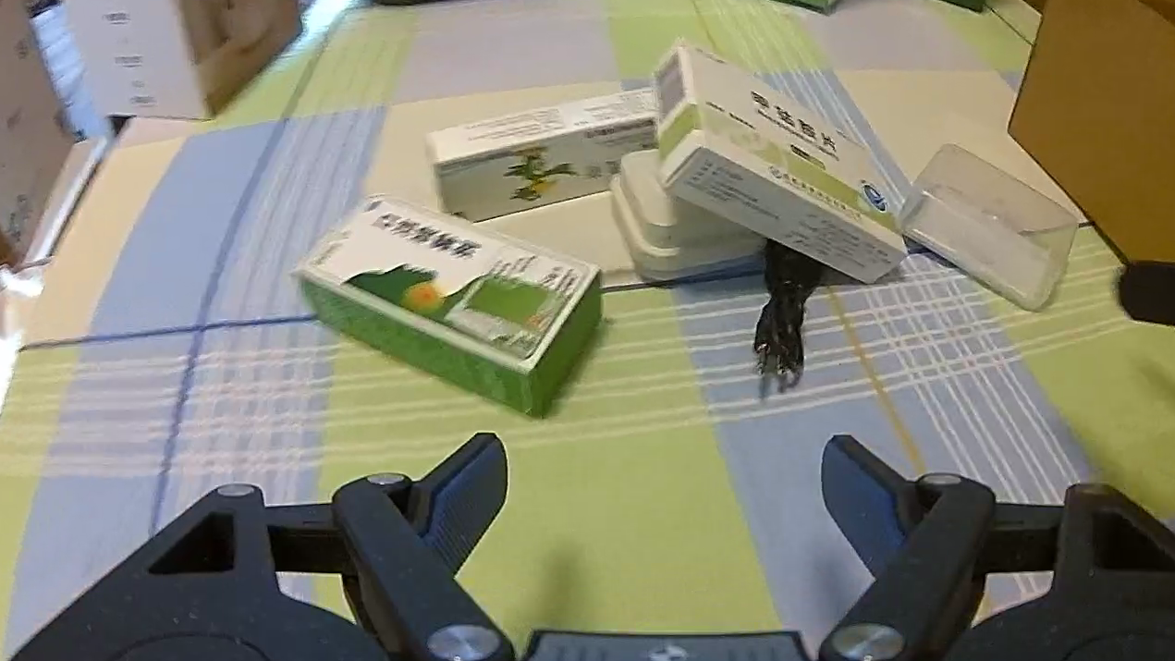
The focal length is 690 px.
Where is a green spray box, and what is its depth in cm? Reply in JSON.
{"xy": [493, 313], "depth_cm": 24.4}
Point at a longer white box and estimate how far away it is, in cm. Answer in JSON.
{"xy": [744, 155], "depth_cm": 25.1}
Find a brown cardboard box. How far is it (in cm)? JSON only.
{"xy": [1166, 101], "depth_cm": 27.5}
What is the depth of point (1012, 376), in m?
0.272
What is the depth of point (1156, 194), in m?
0.296
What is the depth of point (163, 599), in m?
0.056
